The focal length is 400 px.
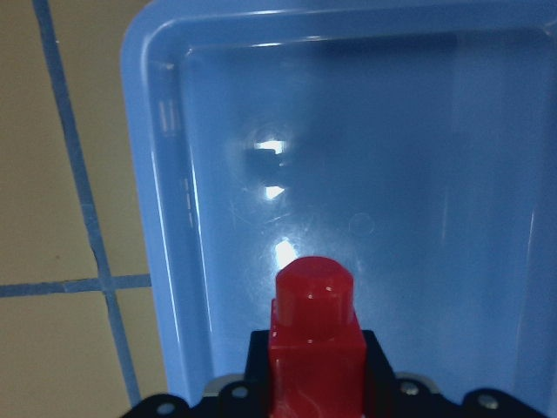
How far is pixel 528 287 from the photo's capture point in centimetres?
26.4

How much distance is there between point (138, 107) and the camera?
8.70 inches

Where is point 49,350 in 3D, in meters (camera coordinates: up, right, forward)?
(-0.106, -0.175, 0.305)

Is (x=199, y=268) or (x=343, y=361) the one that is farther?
(x=199, y=268)

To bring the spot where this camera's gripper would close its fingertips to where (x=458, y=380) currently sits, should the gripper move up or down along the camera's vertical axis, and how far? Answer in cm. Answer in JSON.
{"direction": "down", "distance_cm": 6.4}

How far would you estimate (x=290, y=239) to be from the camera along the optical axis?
26.8cm

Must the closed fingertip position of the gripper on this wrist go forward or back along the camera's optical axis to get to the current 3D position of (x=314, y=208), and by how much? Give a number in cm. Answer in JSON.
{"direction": "forward", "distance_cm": 10.2}

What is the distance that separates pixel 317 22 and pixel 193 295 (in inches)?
7.25

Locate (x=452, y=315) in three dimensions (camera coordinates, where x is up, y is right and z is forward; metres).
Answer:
(-0.071, 0.117, 0.275)

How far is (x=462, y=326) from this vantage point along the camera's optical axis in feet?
0.906

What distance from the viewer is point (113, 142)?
25.6 cm

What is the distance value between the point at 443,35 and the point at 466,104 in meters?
0.042

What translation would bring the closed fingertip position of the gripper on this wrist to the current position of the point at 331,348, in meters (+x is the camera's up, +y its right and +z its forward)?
(0.013, 0.004, -0.031)

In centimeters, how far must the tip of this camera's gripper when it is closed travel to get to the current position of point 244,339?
14.1

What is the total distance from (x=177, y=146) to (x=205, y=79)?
0.142ft

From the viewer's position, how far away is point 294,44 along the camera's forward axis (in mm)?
235

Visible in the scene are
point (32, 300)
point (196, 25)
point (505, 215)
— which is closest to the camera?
point (196, 25)

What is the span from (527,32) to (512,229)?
11.6cm

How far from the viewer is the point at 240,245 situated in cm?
27.2

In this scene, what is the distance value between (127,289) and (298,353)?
19.4cm

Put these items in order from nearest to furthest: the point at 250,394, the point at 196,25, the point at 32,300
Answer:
the point at 250,394 → the point at 196,25 → the point at 32,300

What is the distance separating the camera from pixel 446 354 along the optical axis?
0.283 meters

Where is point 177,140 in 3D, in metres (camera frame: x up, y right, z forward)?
(0.042, -0.062, 0.243)

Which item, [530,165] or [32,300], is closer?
[530,165]

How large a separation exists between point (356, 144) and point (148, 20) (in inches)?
5.31

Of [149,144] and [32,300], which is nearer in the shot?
[149,144]

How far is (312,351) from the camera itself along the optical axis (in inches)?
5.09
